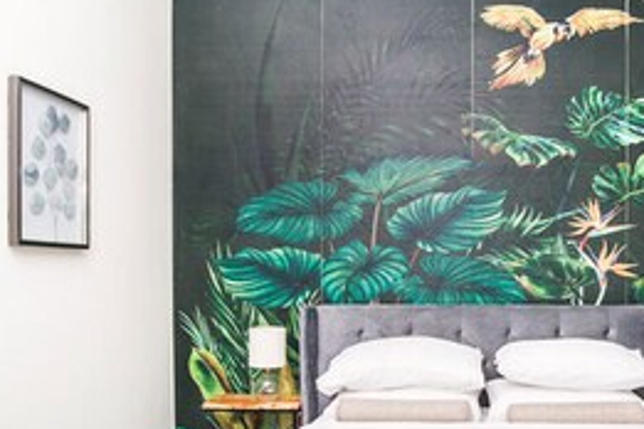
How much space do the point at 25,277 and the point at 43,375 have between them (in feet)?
1.11

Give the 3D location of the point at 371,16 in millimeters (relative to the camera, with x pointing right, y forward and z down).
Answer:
(251, 3803, -913)

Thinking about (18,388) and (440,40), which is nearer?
(18,388)

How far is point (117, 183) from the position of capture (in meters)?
3.41

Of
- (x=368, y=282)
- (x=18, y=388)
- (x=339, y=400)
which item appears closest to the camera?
(x=18, y=388)

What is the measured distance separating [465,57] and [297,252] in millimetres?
1196

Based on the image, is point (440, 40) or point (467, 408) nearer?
point (467, 408)

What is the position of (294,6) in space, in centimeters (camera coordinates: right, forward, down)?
(-10, 387, -96)

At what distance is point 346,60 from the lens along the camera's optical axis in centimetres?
380

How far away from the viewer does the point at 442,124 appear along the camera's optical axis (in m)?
3.69

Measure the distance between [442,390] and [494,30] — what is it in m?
1.69

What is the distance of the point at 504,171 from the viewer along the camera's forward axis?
3620 millimetres

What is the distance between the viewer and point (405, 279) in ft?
12.0

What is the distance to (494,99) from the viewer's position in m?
3.66

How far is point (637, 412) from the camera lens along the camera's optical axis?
2824 mm

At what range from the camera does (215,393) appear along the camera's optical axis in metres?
3.79

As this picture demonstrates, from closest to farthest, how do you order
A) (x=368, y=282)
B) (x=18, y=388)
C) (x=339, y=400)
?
(x=18, y=388) → (x=339, y=400) → (x=368, y=282)

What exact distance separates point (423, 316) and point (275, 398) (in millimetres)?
755

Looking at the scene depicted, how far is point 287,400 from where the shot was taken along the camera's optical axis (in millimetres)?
3489

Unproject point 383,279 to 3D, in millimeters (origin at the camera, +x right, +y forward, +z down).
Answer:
(297, 3674, 309)

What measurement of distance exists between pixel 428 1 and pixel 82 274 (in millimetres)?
1950

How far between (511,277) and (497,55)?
3.39 feet
